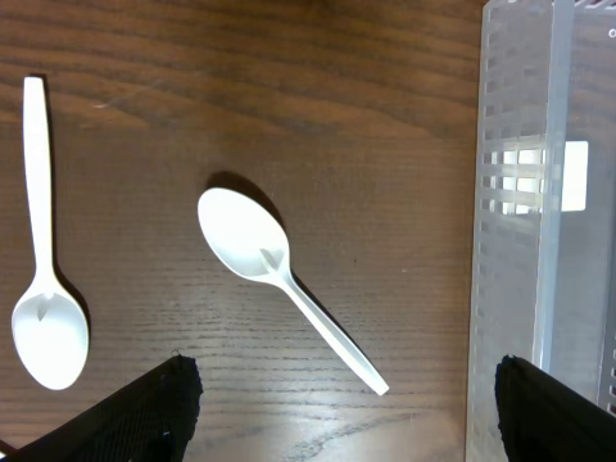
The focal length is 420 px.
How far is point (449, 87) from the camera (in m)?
0.253
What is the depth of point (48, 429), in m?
0.242
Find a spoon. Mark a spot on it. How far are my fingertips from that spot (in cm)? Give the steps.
Where the fingertips would meet: pixel (339, 379), depth ≈ 9.5 cm
Spoon: pixel (244, 235), depth ≈ 23.5 cm
Forward = object depth - fingertip depth = 23.5 - 9.5 = 14.0 cm
Right of the fingertips ≈ -5.5 cm
Down from the fingertips ≈ -3.2 cm
Straight-line distance = √(forward² + right² + down²) = √(14.0² + (-5.5)² + (-3.2)²) = 15.4 cm
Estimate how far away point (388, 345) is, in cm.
27.1
